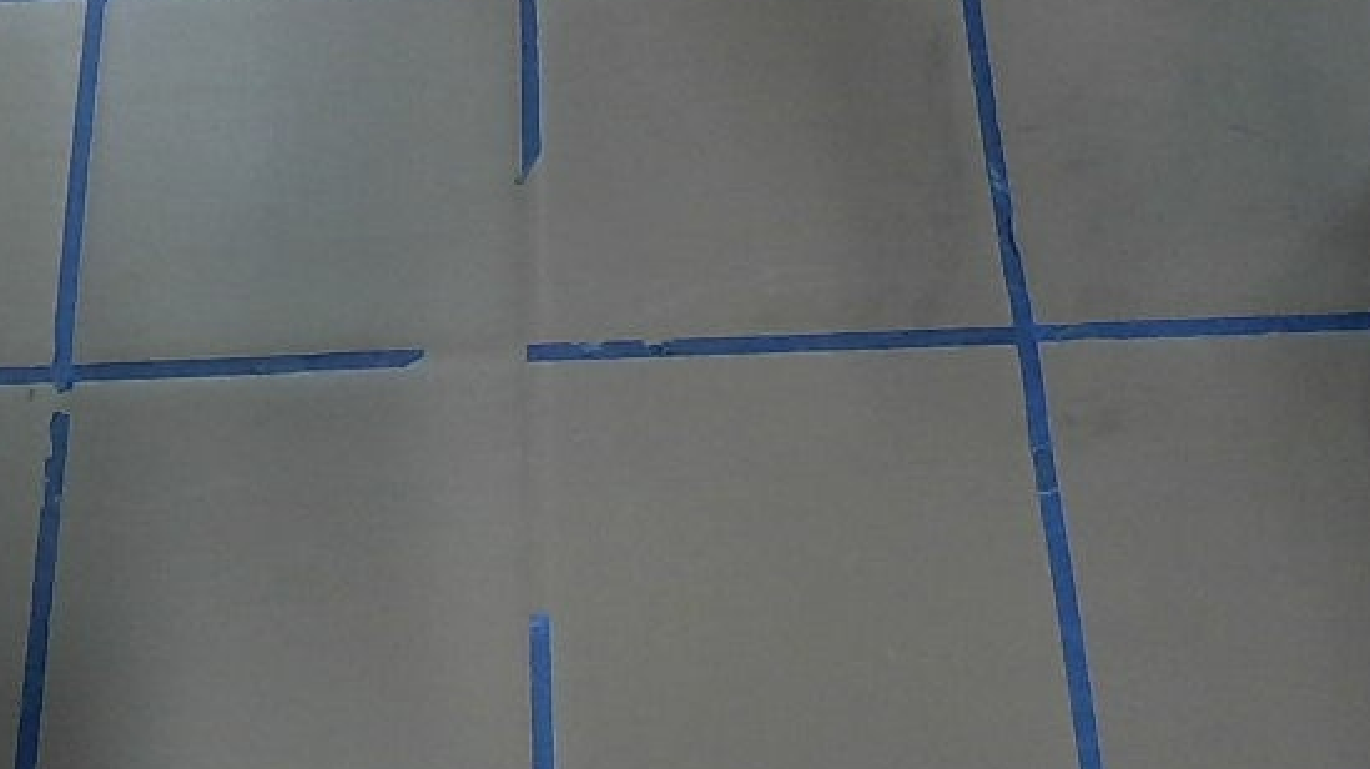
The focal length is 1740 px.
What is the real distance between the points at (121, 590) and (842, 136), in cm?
44.0
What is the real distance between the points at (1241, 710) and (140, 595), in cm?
51.5
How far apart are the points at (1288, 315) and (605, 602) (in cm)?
37.1
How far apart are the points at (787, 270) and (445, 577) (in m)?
0.24
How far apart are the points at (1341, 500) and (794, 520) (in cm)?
25.9
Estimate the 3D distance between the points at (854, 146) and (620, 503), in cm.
23.8
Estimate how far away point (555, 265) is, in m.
0.90
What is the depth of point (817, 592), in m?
0.83
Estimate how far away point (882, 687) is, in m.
0.80
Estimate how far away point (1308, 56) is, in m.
0.93
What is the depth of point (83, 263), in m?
0.92
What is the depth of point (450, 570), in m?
0.84
